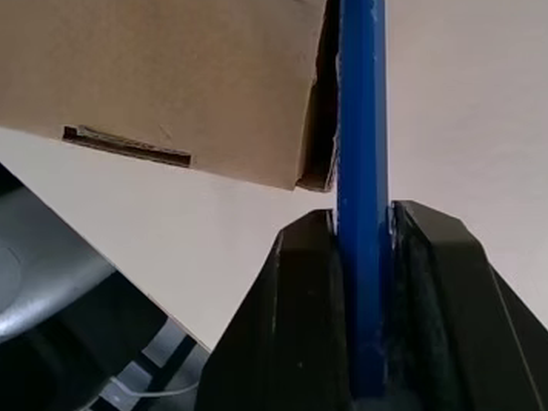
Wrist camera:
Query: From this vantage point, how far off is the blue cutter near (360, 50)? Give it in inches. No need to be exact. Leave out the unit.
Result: 3
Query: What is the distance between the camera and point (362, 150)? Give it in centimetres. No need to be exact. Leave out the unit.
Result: 8
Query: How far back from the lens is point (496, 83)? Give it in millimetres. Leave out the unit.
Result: 189
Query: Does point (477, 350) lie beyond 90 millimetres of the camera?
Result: no
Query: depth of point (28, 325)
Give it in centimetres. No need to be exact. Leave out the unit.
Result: 43
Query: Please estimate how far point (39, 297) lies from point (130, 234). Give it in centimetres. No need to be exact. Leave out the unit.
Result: 22
